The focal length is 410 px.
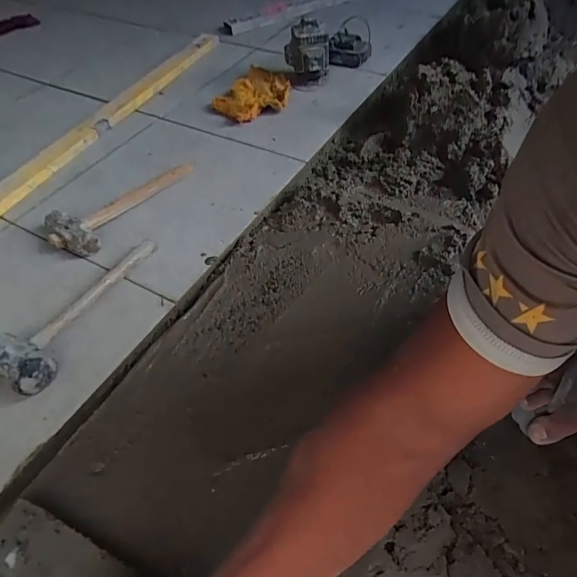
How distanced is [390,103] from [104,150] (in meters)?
0.67

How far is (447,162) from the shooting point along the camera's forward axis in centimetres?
78.3

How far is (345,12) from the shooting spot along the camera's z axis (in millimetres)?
1177

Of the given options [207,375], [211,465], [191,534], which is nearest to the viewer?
[191,534]

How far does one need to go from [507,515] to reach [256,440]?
311 millimetres

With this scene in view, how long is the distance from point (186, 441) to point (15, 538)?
0.637 ft

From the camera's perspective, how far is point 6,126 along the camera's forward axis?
38.99 inches

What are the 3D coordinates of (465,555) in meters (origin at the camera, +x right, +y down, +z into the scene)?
(0.196, 0.295, 0.421)

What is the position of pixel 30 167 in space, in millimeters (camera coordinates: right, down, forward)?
(-520, -243, 881)

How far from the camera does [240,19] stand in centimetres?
121.4

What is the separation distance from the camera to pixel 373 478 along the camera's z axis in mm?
282

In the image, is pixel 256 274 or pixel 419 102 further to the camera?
pixel 419 102

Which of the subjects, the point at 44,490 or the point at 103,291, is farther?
the point at 103,291

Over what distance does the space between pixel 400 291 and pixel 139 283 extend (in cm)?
40.8

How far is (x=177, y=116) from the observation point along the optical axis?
3.247 ft

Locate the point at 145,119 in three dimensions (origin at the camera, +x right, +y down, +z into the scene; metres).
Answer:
(-0.323, -0.384, 0.979)

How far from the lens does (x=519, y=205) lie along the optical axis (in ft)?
0.72

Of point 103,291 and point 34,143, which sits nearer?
point 103,291

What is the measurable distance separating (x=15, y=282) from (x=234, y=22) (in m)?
0.98

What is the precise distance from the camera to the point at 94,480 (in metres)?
0.48

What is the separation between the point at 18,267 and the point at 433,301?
0.69 m

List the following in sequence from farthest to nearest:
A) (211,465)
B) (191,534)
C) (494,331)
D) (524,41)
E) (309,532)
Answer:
(524,41), (211,465), (191,534), (309,532), (494,331)

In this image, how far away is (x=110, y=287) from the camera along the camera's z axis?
0.64 metres
